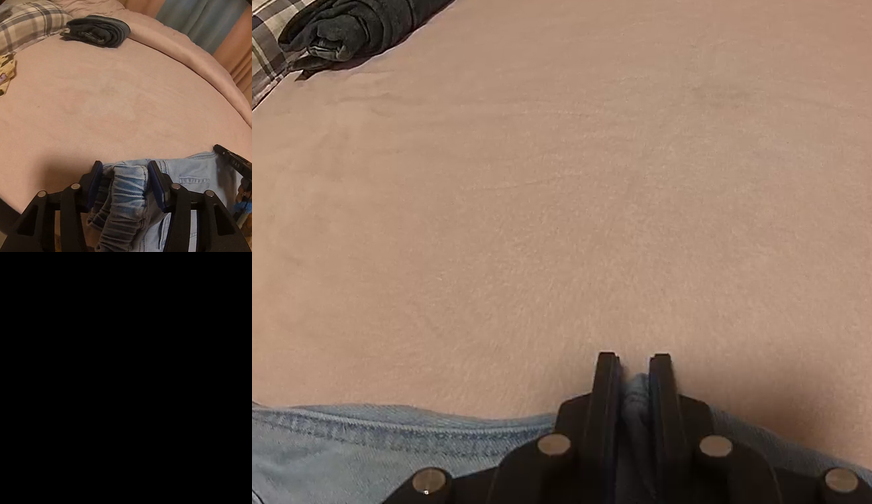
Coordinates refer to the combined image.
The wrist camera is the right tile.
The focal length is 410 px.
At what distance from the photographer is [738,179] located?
0.510 feet

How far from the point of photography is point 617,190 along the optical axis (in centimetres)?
16.7

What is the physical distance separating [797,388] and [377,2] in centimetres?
47.9

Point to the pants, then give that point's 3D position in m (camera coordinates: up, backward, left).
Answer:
(384, 448), at (-0.066, -0.119, 0.064)

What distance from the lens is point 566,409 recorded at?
9.8cm

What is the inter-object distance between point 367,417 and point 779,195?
182 millimetres

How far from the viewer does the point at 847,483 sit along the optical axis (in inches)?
2.13

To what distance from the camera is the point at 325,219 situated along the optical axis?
0.215m

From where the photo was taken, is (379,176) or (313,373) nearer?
(313,373)

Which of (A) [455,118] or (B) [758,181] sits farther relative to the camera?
(A) [455,118]

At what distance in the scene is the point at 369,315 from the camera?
162 mm

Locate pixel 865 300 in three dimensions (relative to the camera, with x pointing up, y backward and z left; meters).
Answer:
(-0.016, -0.110, -0.103)

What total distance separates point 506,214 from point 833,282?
0.133 m

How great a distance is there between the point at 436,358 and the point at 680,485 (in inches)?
3.99

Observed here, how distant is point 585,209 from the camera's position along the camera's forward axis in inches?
6.48

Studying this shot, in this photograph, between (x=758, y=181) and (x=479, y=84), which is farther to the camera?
(x=479, y=84)

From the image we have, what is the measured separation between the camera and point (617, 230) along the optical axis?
154mm

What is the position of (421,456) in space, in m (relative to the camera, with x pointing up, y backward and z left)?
(-0.065, -0.115, 0.048)
